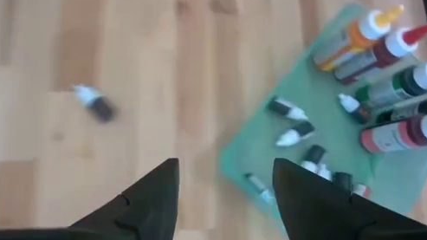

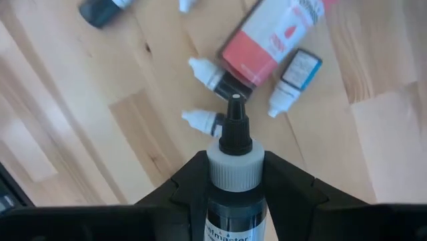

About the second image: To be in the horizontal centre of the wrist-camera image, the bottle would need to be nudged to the left.
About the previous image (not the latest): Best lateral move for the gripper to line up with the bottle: right.
